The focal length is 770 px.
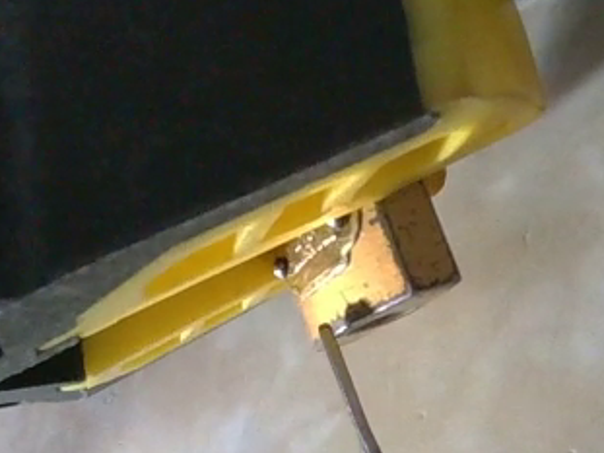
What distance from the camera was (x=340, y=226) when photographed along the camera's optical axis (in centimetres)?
8.8

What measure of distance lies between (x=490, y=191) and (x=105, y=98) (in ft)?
0.271

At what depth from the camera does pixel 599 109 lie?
0.112 metres

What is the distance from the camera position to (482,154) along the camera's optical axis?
13.0cm

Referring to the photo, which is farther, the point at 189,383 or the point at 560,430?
the point at 189,383

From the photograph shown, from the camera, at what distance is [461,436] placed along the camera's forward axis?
0.111 m

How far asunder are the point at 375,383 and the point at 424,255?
5.2 centimetres

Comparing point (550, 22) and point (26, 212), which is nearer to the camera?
point (26, 212)

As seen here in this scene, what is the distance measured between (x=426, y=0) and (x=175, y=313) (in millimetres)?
56

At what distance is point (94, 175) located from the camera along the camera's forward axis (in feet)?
0.177

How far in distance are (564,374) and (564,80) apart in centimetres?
4.9

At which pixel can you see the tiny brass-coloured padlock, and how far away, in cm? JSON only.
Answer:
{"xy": [381, 263], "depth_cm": 8.5}

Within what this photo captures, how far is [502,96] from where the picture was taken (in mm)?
74

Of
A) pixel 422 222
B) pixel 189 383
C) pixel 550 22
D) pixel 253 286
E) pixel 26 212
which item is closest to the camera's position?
pixel 26 212

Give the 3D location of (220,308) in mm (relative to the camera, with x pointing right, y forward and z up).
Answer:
(-11, 106, -11)

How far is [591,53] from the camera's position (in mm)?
117

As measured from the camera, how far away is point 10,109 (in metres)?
0.054

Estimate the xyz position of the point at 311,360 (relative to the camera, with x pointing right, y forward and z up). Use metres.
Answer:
(0.002, 0.149, -0.026)

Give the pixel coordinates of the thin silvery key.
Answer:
[366,446]
